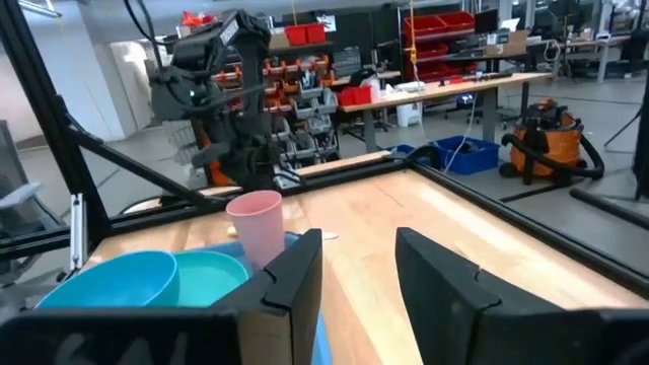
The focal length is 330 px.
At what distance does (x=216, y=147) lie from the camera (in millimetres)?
523

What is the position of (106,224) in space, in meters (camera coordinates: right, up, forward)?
(-0.457, -0.084, 0.680)

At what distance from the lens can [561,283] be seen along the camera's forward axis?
395 mm

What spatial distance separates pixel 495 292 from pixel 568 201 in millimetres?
2586

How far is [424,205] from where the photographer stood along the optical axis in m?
0.634

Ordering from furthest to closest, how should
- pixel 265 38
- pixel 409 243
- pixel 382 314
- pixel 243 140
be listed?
pixel 265 38 > pixel 243 140 > pixel 382 314 > pixel 409 243

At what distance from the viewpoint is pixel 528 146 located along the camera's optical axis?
2.372 meters

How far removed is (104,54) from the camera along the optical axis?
4.558m

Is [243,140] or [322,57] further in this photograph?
[322,57]

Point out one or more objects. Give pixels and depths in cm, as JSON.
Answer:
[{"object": "cup", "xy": [257, 223], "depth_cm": 46.0}]

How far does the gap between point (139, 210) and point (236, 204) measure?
0.400 m

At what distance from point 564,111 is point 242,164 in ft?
8.334

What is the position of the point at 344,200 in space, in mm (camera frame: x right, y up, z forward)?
(40, -34, 704)

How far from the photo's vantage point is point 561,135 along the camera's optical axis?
2235 mm

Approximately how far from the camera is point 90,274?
406mm

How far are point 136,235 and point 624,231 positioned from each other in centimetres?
229.0

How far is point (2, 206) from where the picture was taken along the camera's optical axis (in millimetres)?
1427

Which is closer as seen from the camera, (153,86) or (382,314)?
(382,314)
